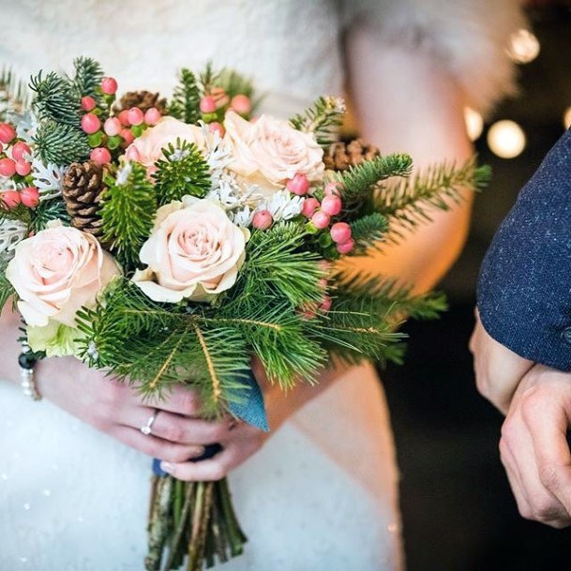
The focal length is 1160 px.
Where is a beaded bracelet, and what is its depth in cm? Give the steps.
Position in the image: (28, 375)
Edges: (24, 352), (32, 399)
Span in the image = √((32 - 24)² + (399 - 352)²) = 48 px
Physical span ≈ 4.5 cm
Depth = focal length · physical span / span in the image = 1160 · 4.5 / 48 = 108.8 cm
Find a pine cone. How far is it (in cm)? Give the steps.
Position in the image: (84, 195)
Edges: (82, 162), (88, 232)
Span in the image = √((88 - 82)² + (232 - 162)²) = 70 px
Physical span ≈ 5.5 cm
Depth = focal length · physical span / span in the image = 1160 · 5.5 / 70 = 91.1 cm
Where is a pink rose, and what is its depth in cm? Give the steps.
Position in the image: (190, 252)
Edges: (144, 292), (229, 219)
Span in the image = √((229 - 144)² + (292 - 219)²) = 112 px
Physical span ≈ 8.6 cm
Depth = focal length · physical span / span in the image = 1160 · 8.6 / 112 = 89.1 cm
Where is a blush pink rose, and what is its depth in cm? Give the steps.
Position in the image: (59, 274)
Edges: (18, 302), (99, 246)
Span in the image = √((99 - 18)² + (302 - 246)²) = 98 px
Physical span ≈ 7.6 cm
Depth = focal length · physical span / span in the image = 1160 · 7.6 / 98 = 90.0 cm
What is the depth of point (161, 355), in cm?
89.8
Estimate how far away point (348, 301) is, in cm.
101.3
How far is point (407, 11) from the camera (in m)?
1.25
